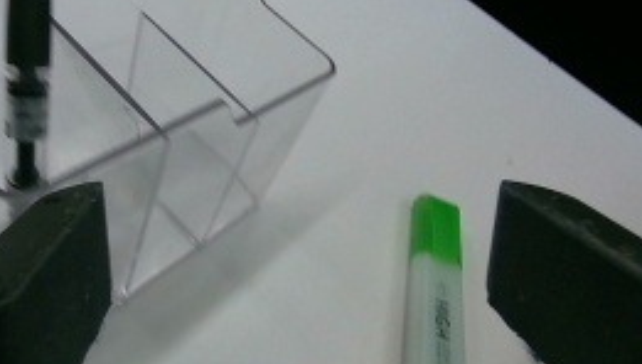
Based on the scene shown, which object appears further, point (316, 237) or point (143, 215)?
point (316, 237)

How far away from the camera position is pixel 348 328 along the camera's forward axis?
23.2cm

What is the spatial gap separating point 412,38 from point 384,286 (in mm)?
227

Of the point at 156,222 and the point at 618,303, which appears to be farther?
the point at 156,222

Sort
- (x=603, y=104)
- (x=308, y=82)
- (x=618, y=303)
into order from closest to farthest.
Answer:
1. (x=618, y=303)
2. (x=308, y=82)
3. (x=603, y=104)

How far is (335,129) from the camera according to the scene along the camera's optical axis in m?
0.312

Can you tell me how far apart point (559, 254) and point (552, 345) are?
0.015 metres

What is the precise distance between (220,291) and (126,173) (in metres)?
0.106

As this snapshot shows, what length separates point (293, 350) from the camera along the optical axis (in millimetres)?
216

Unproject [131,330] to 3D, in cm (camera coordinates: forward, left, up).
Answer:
(19.3, 7.1, -5.6)

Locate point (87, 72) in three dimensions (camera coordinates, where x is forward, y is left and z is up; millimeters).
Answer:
(139, 64, 30)

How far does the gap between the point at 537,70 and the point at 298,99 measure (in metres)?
0.336

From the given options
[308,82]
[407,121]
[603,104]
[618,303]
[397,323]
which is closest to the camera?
[618,303]

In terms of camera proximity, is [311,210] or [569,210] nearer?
[569,210]

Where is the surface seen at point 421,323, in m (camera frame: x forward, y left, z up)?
(0.234, -0.042, -0.060)

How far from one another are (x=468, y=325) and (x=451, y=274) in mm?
26

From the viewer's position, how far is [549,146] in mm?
389

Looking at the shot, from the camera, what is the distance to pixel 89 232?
8.3 cm

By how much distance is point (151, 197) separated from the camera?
146 millimetres

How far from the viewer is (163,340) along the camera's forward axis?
0.196m

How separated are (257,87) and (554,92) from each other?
0.312m

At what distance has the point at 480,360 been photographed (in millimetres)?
250

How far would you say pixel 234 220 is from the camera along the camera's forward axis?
24.1 centimetres
